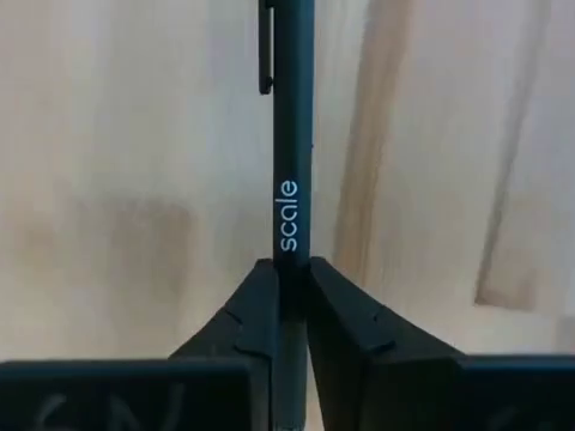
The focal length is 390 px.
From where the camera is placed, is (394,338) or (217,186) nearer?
(394,338)

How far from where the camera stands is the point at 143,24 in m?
0.117

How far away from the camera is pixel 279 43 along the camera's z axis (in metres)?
0.090

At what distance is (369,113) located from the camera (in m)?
0.117

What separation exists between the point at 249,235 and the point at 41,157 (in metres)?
0.074

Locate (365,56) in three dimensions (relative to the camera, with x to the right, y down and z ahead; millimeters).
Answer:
(23, -47, 115)

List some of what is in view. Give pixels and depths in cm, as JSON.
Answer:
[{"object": "black pen", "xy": [289, 143], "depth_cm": 9.2}]

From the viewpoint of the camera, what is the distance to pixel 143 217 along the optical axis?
0.123m

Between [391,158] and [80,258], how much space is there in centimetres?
10.5

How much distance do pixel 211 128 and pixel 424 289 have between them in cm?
8.2

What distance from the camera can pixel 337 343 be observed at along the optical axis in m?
0.073

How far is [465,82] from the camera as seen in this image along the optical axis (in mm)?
115

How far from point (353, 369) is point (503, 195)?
0.080 m

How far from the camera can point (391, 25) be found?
0.114 metres

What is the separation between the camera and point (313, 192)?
118mm

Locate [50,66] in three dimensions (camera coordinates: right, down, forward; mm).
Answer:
(-76, -48, 120)

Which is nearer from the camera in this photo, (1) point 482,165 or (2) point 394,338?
(2) point 394,338

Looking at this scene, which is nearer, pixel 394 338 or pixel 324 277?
pixel 394 338
